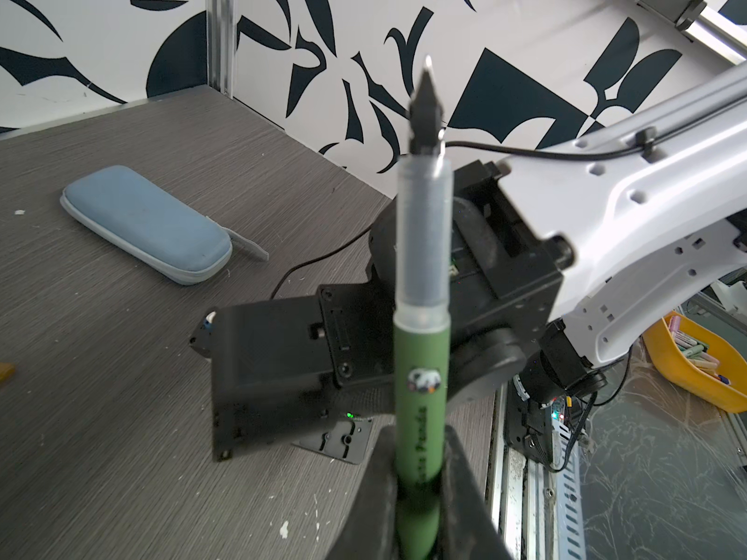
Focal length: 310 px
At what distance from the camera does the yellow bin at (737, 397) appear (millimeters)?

The depth is 628 mm.

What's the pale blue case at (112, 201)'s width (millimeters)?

About 79 mm across.

